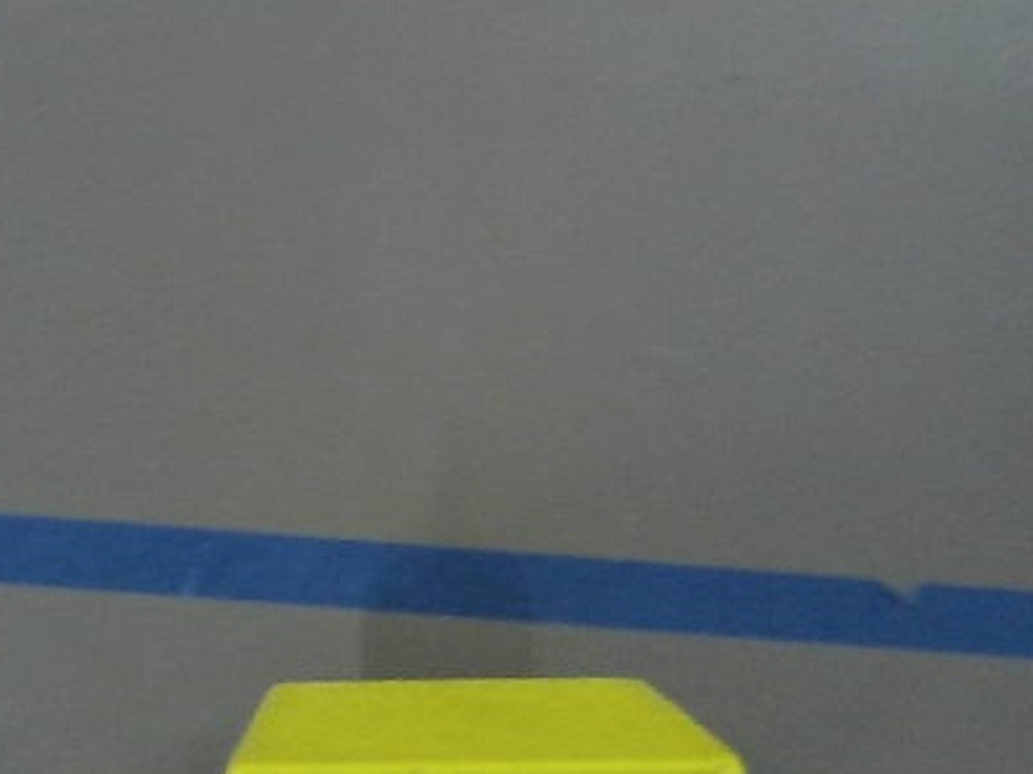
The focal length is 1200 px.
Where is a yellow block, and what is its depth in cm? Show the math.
Location: (367, 764)
Endpoints: (232, 763), (738, 763)
Apparent span = 738 - 232 = 506 px
Actual span ~ 5.0 cm
Distance from the camera = focal length * actual span / apparent span = 1200 * 5.0 / 506 = 11.9 cm
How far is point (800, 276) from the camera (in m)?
0.19
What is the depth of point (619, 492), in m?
0.19
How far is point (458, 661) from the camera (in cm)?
18.2
